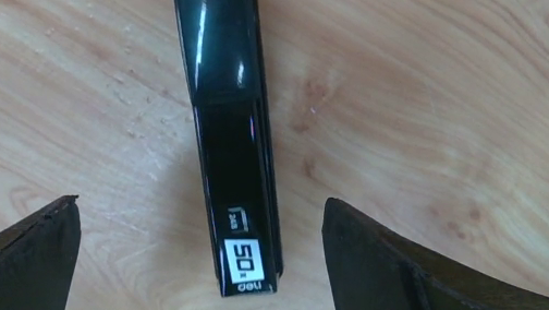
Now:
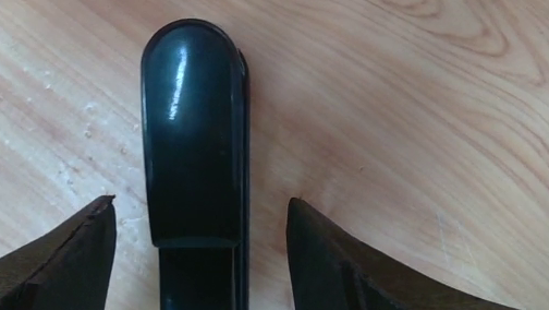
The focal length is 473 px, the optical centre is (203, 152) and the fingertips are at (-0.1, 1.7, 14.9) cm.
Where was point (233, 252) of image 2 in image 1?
[255, 103]
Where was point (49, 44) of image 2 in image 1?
out of view
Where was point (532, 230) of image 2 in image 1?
[508, 88]
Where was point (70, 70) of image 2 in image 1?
[107, 0]
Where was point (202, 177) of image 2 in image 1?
[225, 46]
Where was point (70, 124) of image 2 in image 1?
[112, 45]
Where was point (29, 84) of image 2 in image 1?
[75, 16]
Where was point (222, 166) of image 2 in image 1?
[240, 32]
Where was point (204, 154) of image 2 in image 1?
[225, 24]
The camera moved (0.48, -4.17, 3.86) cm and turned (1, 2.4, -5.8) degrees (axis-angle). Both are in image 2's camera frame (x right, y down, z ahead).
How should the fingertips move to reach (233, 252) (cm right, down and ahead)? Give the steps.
In image 1: (255, 103)
Lens distortion: small
With the camera's turn undone = (255, 103) rotated by (-1, -2.4, 5.8) degrees = (239, 116)
Shift in y = 116 - 252 = -136 px
Pixels from centre = 116 - 152 = -36 px
Depth = (focal length * move down - pixels from centre * move ahead) / shift = (473 * (-4.17) - (-36) * 3.86) / (-136) = (-1972.41 - (-138.96)) / (-136) = -1833.45 / (-136) = 13.5 cm
Right of the camera = (x - centre x) * depth / focal length = (233 - 203) * 13.5 / 473 = 0.9 cm
Down from the camera = (y - centre y) * depth / focal length = (252 - 152) * 13.5 / 473 = 2.9 cm
Offset = (right, down, depth) - fingertips = (0.9, 2.9, 13.5) - (-0.1, 1.7, 14.9) = (1.0, 1.2, -1.4) cm
Between the fingers? yes
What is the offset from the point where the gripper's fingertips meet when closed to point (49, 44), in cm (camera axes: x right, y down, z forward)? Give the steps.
In image 1: out of view, so can't triangulate
Depth by eye: about 18.9 cm
Right of the camera = (x - centre x) * depth / focal length = (49 - 203) * 18.9 / 473 = -6.2 cm
Down from the camera = (y - centre y) * depth / focal length = (44 - 152) * 18.9 / 473 = -4.3 cm
Offset = (right, down, depth) - fingertips = (-6.2, -4.3, 18.9) - (-0.1, 1.7, 14.9) = (-6.1, -6.0, 4.0) cm
Between the fingers? no
